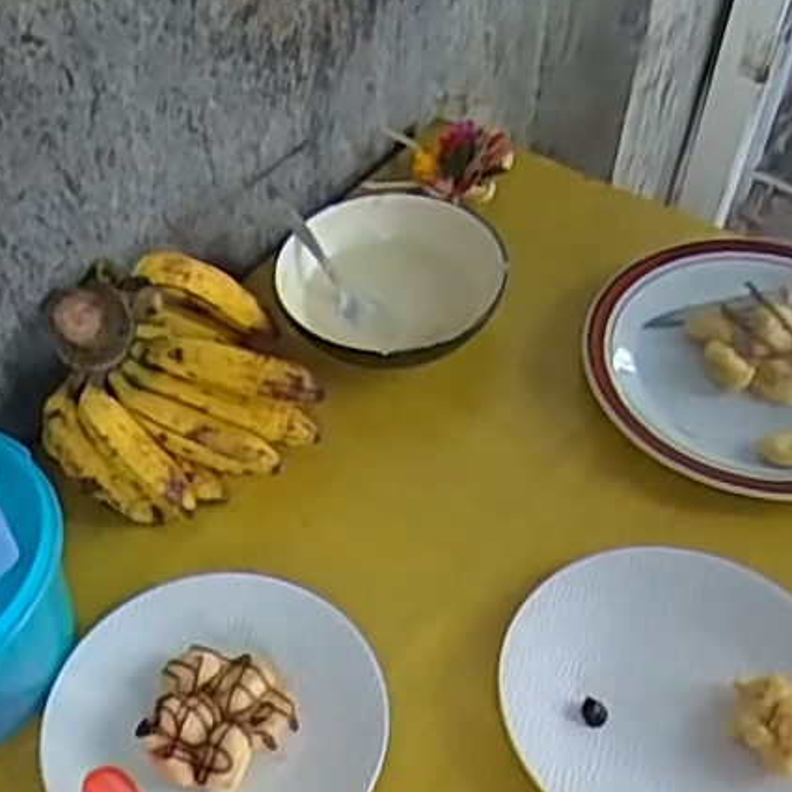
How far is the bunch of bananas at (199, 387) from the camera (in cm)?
78.3
